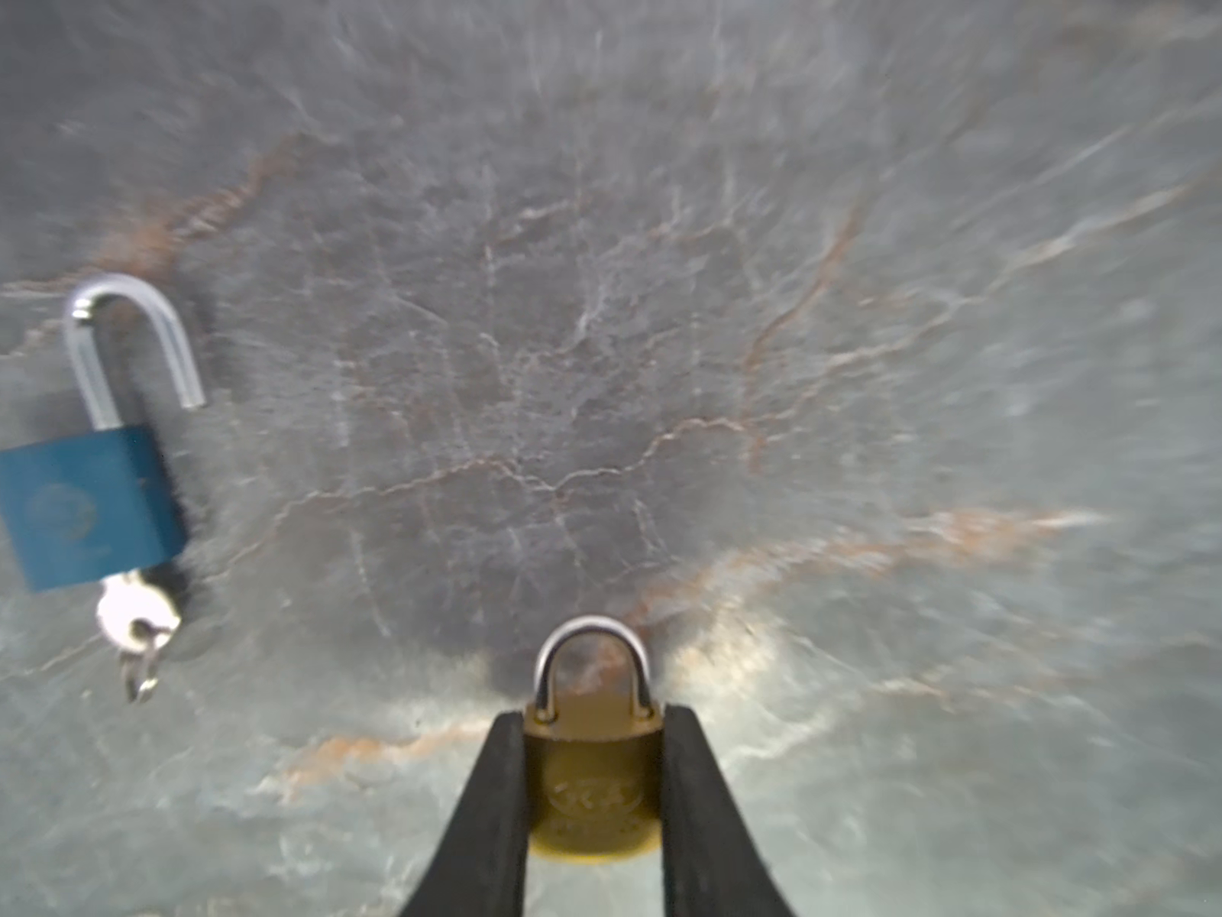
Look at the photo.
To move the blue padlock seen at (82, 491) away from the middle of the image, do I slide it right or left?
left
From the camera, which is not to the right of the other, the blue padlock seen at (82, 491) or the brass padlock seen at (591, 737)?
the blue padlock
